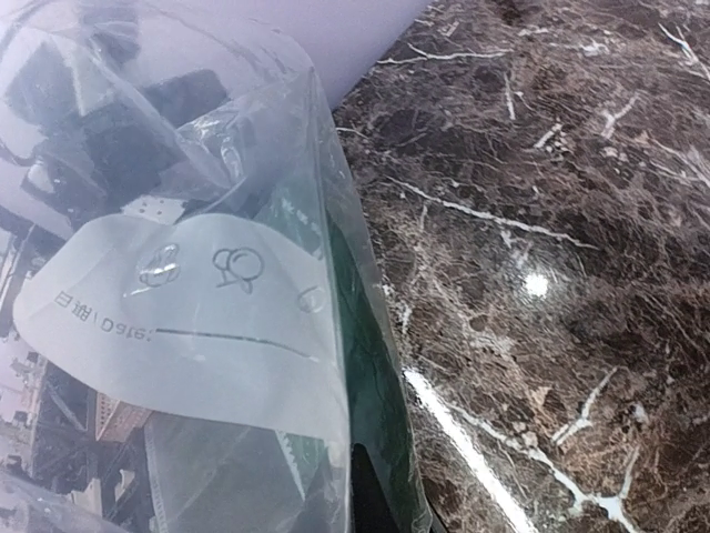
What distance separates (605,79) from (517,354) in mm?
301

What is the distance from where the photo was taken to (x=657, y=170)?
0.24m

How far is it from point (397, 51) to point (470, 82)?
0.758 feet

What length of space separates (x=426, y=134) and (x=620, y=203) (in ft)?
0.86

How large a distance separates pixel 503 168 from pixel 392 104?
250 mm

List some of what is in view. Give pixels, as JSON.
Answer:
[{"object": "rounded white label", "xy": [189, 310]}]

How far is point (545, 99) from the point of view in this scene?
349mm

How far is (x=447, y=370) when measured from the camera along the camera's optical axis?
313 millimetres

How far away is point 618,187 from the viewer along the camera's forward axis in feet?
0.86

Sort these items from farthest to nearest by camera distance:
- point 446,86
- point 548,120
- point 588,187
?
point 446,86, point 548,120, point 588,187

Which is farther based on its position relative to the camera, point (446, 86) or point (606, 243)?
point (446, 86)

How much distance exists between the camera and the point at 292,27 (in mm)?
584

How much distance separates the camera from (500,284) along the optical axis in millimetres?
311

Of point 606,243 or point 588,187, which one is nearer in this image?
point 606,243

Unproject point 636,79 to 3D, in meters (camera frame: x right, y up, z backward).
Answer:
(0.296, 0.191, -0.274)

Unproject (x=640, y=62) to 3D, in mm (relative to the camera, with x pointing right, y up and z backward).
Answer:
(311, 215, -274)

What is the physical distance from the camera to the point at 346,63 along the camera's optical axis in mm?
640

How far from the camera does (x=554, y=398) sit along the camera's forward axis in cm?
24.1
